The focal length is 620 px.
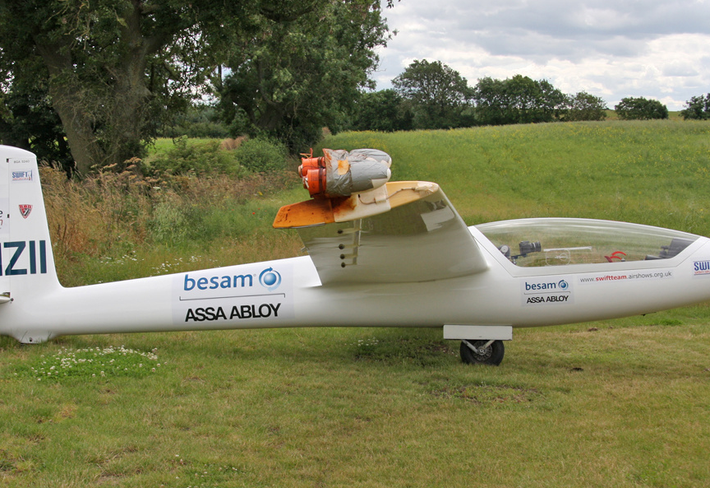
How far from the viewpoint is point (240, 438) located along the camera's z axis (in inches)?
207

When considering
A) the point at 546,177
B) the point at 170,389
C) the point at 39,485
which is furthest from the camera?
the point at 546,177

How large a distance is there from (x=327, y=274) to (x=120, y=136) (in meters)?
12.6

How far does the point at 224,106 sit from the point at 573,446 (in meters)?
36.2

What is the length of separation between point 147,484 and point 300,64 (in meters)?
34.2

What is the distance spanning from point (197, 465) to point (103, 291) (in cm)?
359

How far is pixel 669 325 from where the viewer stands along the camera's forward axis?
978cm

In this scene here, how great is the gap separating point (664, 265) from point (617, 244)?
0.57m

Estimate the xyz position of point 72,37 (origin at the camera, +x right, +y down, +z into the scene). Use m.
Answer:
(-7.72, -5.62, 17.00)

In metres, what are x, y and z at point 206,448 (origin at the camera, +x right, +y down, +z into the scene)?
(-1.23, 1.68, 5.00)

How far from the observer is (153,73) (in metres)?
20.4

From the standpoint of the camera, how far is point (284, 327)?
331 inches

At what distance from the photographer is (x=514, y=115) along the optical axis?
7229 cm

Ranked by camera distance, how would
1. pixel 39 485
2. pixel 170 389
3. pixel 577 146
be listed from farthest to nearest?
1. pixel 577 146
2. pixel 170 389
3. pixel 39 485

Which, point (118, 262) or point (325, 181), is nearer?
point (325, 181)

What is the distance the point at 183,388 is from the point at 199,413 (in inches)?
30.3

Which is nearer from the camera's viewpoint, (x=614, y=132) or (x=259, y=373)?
(x=259, y=373)

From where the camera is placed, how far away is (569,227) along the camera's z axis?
7636 mm

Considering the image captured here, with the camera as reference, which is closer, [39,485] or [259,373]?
[39,485]

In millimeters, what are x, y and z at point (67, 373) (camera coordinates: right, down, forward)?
(-3112, 1396, 6539)

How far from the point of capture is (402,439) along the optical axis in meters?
5.30

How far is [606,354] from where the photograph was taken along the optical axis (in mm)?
8124

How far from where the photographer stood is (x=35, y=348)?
733 centimetres
